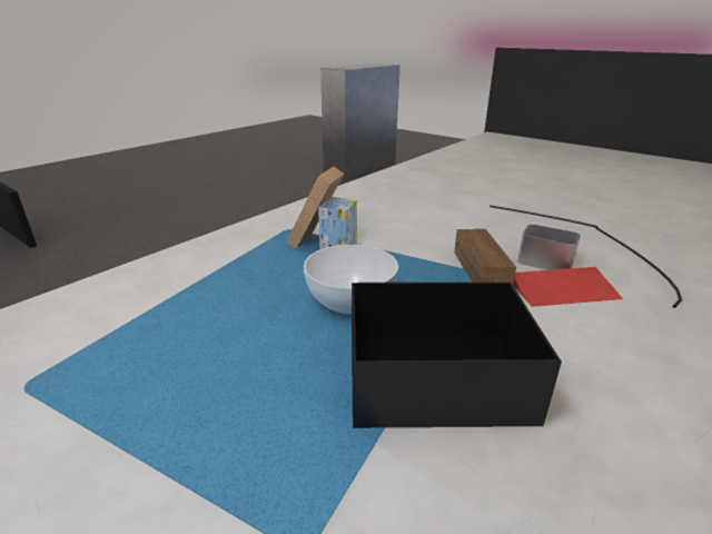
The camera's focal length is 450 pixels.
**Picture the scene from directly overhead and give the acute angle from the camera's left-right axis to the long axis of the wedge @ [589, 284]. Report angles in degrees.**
Roughly 9 degrees

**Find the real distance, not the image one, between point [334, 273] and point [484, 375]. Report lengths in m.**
Roughly 0.325 m

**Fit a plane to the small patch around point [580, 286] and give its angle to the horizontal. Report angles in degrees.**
Roughly 12 degrees

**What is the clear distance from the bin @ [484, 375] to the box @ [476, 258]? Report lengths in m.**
Roughly 0.112 m

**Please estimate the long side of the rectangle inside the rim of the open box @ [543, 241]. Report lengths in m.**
Roughly 0.084 m

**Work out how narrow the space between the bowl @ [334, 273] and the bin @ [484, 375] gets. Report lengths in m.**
Roughly 0.021 m

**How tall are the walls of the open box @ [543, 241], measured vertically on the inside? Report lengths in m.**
Roughly 0.052 m

